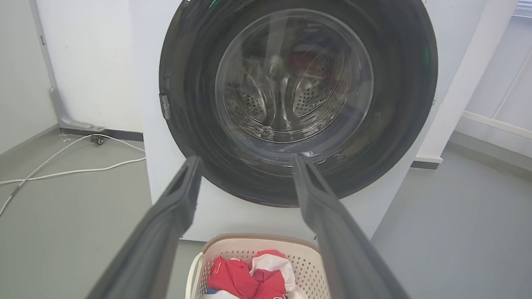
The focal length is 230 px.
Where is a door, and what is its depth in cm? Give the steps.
Position in the image: (185, 100)
Edges: (159, 95), (432, 95)
Apparent size = 432 - 159 = 273 px
True size ≈ 48.8 cm
Depth = focal length * true size / apparent size = 230 * 48.8 / 273 = 41.1 cm
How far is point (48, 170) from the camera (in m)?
0.902
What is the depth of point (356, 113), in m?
0.465
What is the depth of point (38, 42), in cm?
91.3
